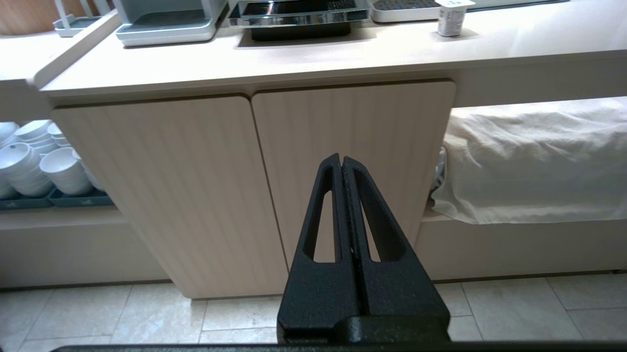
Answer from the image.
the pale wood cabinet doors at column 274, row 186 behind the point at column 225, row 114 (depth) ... 0.146 meters
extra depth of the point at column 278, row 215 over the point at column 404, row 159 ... 0.127 meters
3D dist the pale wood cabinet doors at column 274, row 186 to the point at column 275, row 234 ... 0.201 meters
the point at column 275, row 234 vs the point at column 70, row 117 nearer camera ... the point at column 70, row 117
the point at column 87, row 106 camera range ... 0.613 meters
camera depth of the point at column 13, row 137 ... 1.060 meters
